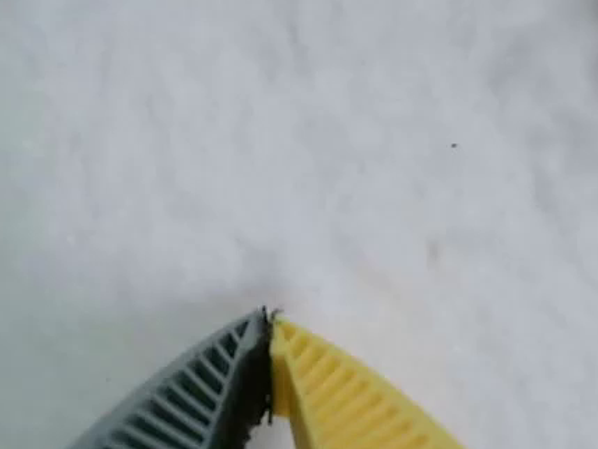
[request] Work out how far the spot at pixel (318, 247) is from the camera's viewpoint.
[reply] about 155 millimeters
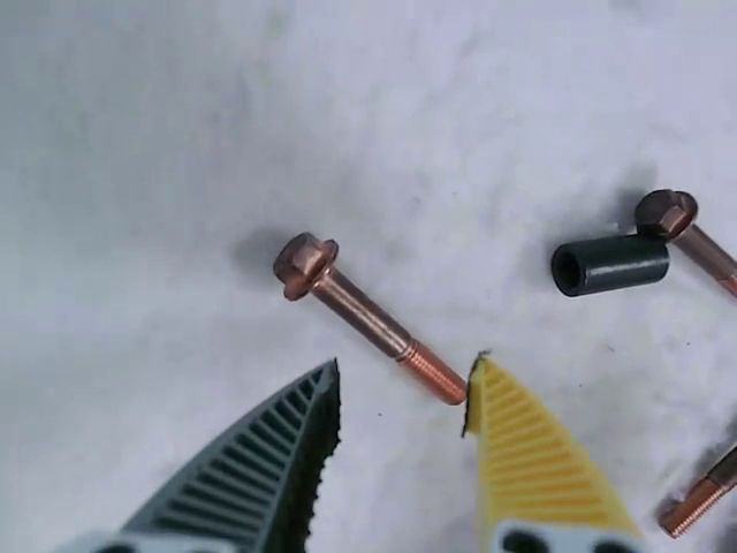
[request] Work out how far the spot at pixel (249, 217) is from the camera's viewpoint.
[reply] about 153 millimeters
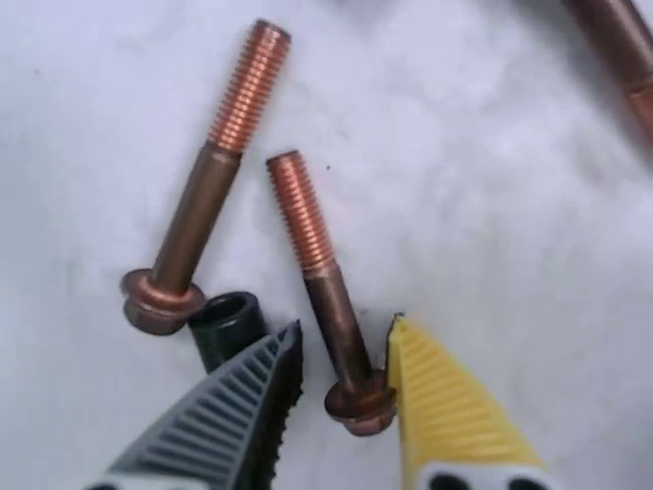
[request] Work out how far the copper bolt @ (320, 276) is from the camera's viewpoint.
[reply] about 121 millimeters
